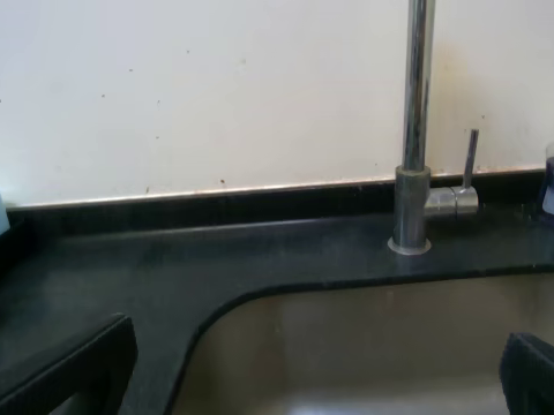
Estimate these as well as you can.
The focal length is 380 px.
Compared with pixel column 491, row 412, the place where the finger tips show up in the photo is higher.
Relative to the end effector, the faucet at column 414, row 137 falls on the right.
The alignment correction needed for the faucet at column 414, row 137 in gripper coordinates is 9.3 centimetres right and 4.1 centimetres down.
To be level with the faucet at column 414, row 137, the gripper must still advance 30.9 centimetres.
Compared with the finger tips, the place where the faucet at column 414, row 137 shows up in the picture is higher.
